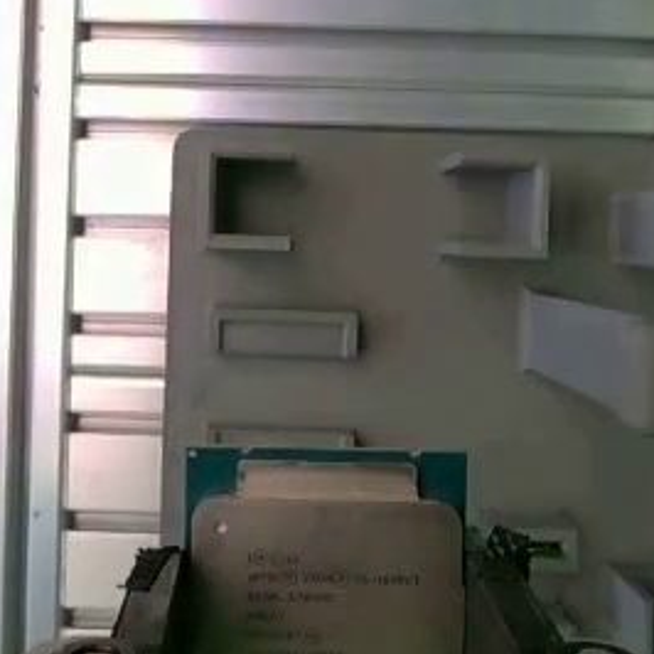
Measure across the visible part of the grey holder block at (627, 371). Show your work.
Actual size ~ 2.8 cm
Endpoints: (619, 418), (638, 316)
Size in the image = sqrt((638 - 619)**2 + (418 - 316)**2) = 104 px
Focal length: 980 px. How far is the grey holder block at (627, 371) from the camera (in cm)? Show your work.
Distance = focal length * actual size / size in the image = 980 * 2.8 / 104 = 26.4 cm
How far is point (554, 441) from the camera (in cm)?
38.9
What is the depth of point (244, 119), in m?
0.40
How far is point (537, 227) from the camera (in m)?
0.35
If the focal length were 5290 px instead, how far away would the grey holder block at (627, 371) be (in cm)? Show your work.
Distance = focal length * actual size / size in the image = 5290 * 2.8 / 104 = 142.4 cm
